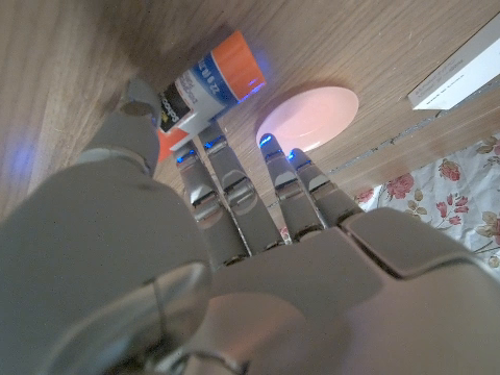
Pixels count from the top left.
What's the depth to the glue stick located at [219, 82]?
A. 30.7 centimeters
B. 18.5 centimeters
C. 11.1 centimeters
C. 11.1 centimeters
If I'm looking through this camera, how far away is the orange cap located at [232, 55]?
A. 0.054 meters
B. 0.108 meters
B. 0.108 meters
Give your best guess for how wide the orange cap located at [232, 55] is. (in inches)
0.7 inches
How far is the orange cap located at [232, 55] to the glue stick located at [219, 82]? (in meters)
0.013 meters
